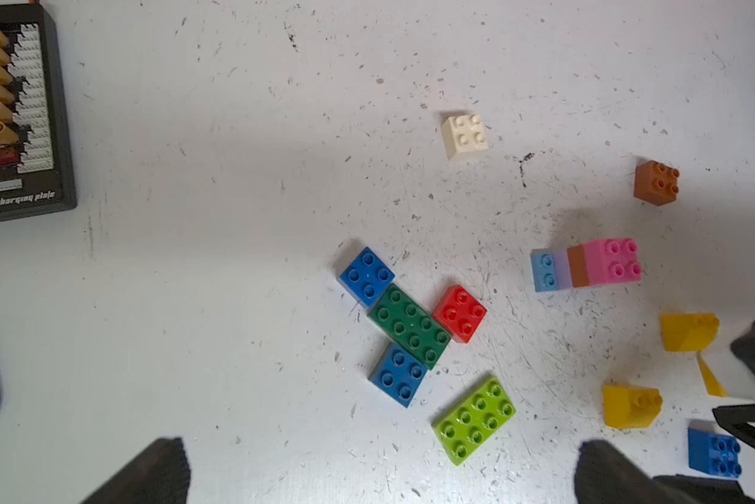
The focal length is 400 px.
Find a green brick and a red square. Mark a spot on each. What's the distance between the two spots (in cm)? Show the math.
Green brick: at (482, 412), depth ≈ 31.4 cm
Red square: at (458, 311), depth ≈ 31.8 cm
Gap across the image ≈ 7.5 cm
Depth gap = 31.8 - 31.4 = 0.4 cm
Total distance = √(gap across the image² + depth gap²) = √(7.5² + 0.4²) = 7.5 cm
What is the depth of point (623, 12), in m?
0.451
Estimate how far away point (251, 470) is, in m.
0.281
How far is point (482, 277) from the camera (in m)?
0.348
